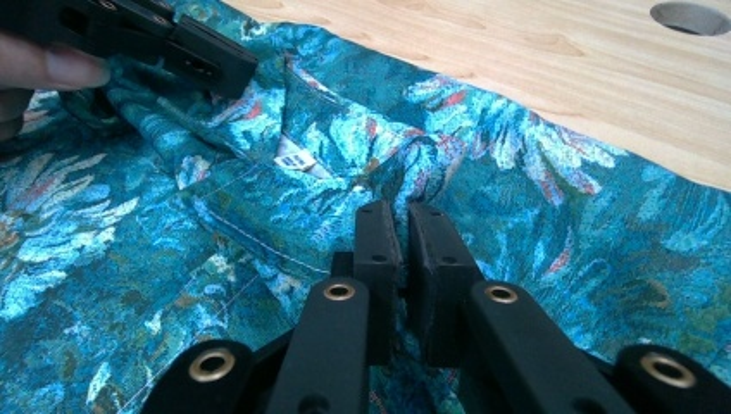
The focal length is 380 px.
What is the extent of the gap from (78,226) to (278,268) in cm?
11.0

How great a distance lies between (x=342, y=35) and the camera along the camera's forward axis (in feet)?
0.862

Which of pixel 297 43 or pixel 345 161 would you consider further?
pixel 297 43

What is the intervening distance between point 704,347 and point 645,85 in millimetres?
188

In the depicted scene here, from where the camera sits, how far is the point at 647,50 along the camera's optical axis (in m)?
0.239

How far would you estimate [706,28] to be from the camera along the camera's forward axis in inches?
10.07

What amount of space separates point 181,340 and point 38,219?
0.331 ft

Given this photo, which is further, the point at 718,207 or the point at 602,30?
the point at 602,30

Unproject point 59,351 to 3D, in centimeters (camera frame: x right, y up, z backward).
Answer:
(-10.9, -5.1, -13.3)

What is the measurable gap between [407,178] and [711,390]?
0.302 ft

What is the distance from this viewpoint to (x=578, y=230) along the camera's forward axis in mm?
126

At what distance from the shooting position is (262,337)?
0.379ft

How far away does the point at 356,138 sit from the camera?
0.524 ft

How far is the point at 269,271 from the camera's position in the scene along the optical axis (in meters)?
0.126

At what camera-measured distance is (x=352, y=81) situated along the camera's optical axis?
21.0cm

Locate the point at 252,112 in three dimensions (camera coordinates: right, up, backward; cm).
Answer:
(-5.6, 4.7, -18.7)

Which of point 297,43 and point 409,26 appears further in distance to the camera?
point 409,26

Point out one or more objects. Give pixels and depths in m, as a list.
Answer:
- shirt (519, 173): 0.160 m
- label (295, 159): 0.163 m
